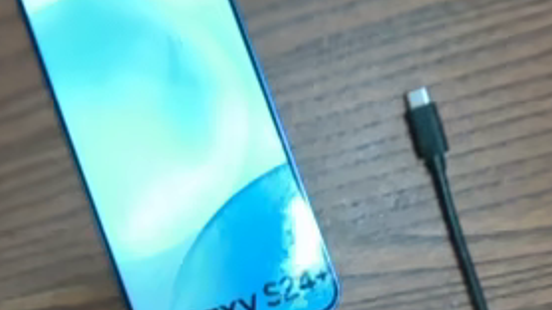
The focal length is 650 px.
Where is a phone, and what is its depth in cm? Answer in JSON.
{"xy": [145, 52], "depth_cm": 23.8}
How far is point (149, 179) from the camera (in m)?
0.236
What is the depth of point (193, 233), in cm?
23.7
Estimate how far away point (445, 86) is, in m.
0.256
